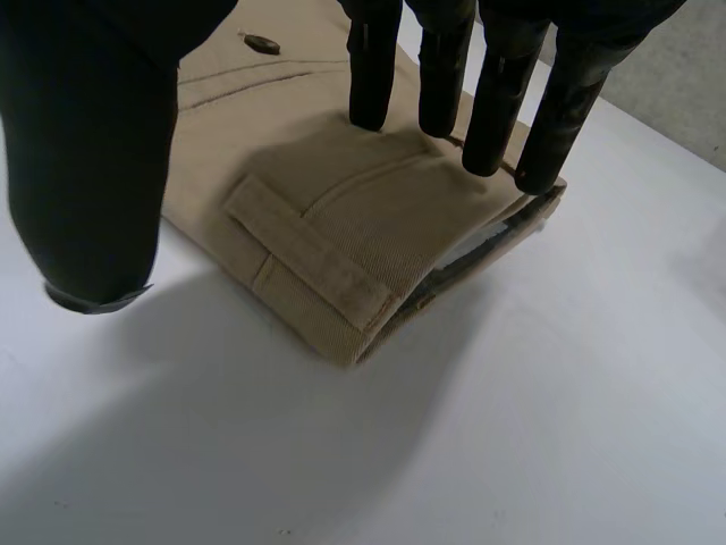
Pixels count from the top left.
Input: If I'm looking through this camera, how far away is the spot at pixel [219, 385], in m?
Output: Roughly 0.128 meters from the viewpoint.
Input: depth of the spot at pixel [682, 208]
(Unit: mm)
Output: 379 millimeters.
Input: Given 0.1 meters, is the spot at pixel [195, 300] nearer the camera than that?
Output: no
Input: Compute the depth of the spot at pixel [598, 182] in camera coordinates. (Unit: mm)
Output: Approximately 344 millimeters.
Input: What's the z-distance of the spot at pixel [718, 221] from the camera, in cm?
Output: The camera is 38.9 centimeters from the spot at pixel [718, 221].
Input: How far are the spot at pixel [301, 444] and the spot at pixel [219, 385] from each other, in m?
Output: Close to 0.029 meters.
